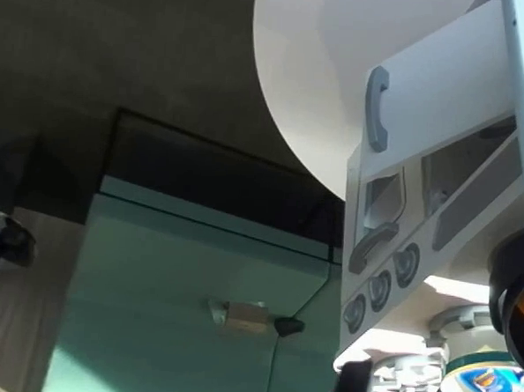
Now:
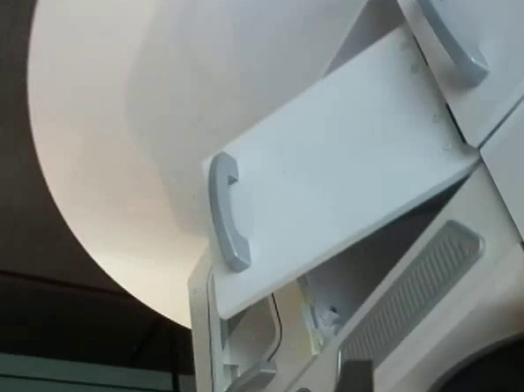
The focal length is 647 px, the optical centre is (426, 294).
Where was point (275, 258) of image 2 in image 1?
[404, 145]
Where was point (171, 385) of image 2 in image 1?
[327, 255]
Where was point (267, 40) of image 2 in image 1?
out of view
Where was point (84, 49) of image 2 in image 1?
out of view
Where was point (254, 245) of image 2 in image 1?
[391, 135]
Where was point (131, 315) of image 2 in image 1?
[302, 192]
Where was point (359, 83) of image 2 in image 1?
[483, 21]
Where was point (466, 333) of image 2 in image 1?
[518, 211]
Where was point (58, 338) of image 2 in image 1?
[245, 203]
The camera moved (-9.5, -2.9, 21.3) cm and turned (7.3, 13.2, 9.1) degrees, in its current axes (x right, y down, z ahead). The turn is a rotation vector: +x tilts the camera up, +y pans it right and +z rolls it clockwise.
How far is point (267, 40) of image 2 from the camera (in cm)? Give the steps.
Same point in image 1: out of view, so can't triangulate
Estimated depth ≈ 73.4 cm
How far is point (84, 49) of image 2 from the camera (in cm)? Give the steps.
Same point in image 1: out of view, so can't triangulate
Estimated depth ≈ 68.7 cm
